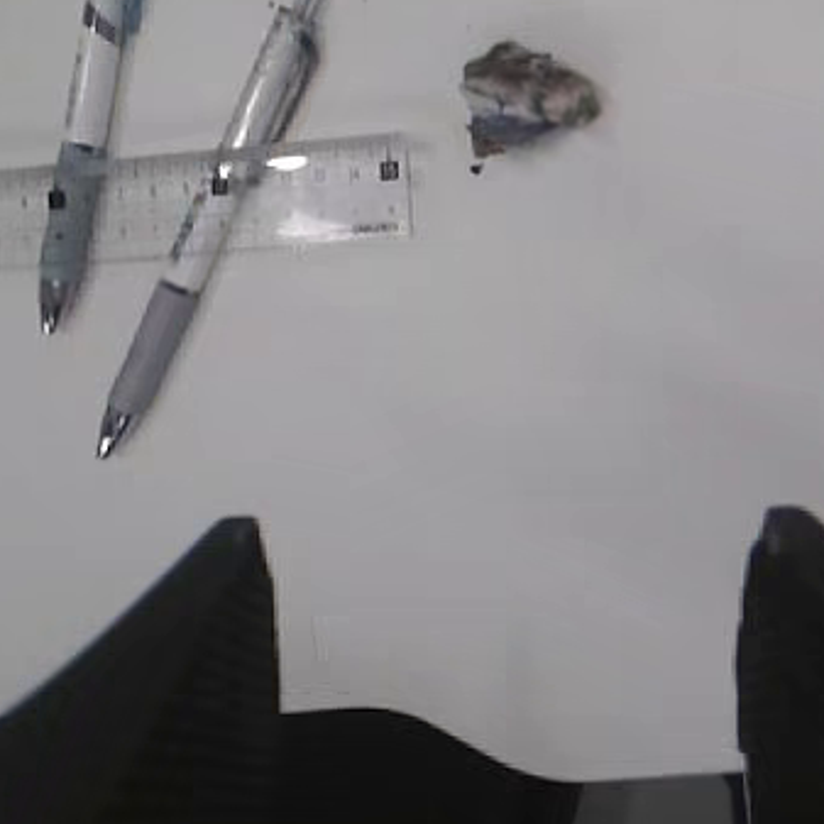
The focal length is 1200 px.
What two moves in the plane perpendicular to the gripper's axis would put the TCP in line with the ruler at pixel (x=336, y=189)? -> 4.1 cm left, then 3.7 cm down.
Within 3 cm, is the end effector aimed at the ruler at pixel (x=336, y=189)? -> Nope.
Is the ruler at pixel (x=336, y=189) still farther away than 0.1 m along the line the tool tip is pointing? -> Yep.
